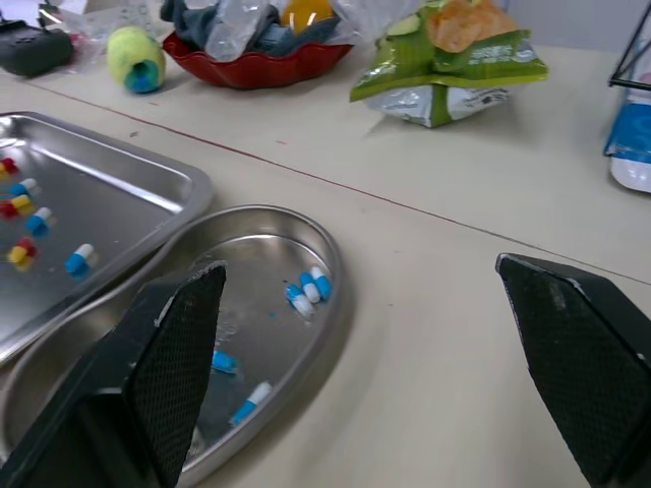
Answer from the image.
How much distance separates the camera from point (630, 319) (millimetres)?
64 millimetres or so.

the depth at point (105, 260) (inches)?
Close to 10.1 inches.

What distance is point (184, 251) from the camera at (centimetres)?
It's roughly 23.9 centimetres from the lens.

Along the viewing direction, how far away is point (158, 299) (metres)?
0.072 metres.

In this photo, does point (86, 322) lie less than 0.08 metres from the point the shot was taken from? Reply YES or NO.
NO

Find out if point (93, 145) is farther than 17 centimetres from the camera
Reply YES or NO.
YES

